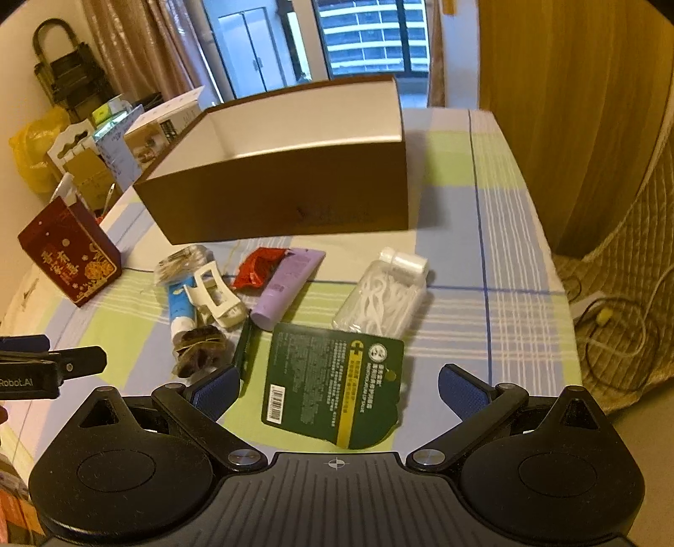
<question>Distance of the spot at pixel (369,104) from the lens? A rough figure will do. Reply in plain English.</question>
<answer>Looking through the camera, the spot at pixel (369,104) is about 17 inches away.</answer>
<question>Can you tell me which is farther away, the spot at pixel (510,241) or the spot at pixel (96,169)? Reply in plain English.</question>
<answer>In this photo, of the spot at pixel (510,241) and the spot at pixel (96,169), the more distant one is the spot at pixel (96,169).</answer>
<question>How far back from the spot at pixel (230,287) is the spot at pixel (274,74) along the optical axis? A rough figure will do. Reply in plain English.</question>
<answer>The offset in depth of the spot at pixel (274,74) relative to the spot at pixel (230,287) is 78 inches.</answer>
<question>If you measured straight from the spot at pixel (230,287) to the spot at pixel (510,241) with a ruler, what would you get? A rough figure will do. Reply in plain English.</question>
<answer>The segment joining the spot at pixel (230,287) and the spot at pixel (510,241) has a length of 13 inches.</answer>
